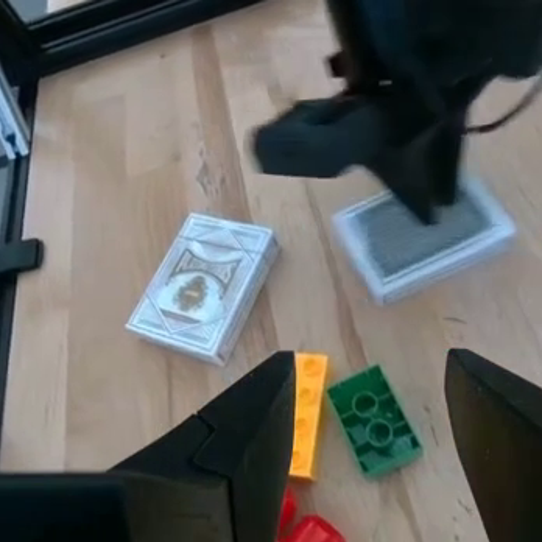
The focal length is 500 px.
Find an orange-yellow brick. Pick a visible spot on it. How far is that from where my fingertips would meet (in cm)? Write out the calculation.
Where the fingertips would meet: at (368, 369), depth: about 10.9 cm
Orange-yellow brick: at (312, 363), depth: about 27.0 cm
Ahead = object depth - fingertip depth = 27.0 - 10.9 = 16.1 cm
Right of the fingertips: about -1.5 cm
Down from the fingertips: about 2.5 cm
Distance = sqrt(ahead^2 + right^2 + down^2) = sqrt(16.1^2 + (-1.5)^2 + 2.5^2) = 16.4 cm
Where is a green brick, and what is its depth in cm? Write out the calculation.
Pixel: (385, 444)
Opposite edges: (345, 436), (401, 408)
Size in pixels = sqrt((401 - 345)^2 + (436 - 408)^2) = 63 px
Actual size: about 3.2 cm
Depth = focal length * actual size / size in pixels = 500 * 3.2 / 63 = 25.4 cm
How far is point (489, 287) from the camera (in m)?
0.294
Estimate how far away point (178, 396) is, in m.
0.298
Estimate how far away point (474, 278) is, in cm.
29.9
